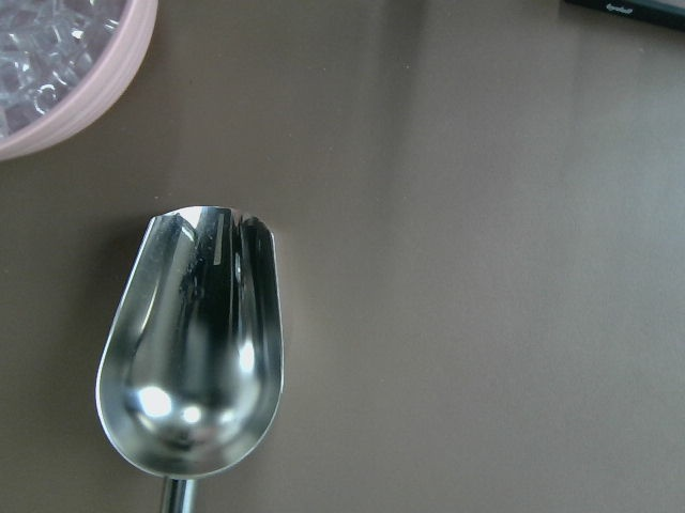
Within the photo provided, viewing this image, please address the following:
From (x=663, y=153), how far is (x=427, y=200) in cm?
15.1

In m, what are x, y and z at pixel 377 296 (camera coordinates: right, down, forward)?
(0.020, 0.026, 0.303)

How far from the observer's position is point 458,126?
0.992 feet

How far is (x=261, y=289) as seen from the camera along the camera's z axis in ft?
0.914

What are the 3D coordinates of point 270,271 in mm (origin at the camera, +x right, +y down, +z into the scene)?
(-41, 10, 279)

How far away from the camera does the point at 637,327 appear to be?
0.310 metres

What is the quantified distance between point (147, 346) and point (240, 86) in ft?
0.525

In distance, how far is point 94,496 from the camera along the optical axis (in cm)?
29.8

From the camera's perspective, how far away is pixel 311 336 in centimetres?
30.2

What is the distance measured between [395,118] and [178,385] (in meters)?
0.200

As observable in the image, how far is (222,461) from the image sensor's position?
259 millimetres

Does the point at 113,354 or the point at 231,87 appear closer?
the point at 113,354

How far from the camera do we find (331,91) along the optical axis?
298 millimetres

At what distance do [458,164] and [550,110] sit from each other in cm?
6.6

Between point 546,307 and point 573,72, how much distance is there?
0.146 meters

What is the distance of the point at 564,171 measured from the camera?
30.6cm

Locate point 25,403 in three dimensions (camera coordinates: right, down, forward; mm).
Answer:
(-190, 89, 294)

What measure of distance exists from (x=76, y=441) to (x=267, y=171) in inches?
7.83

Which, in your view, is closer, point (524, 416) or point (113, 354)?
point (113, 354)

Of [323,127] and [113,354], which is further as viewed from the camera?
[323,127]

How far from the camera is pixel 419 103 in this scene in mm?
301
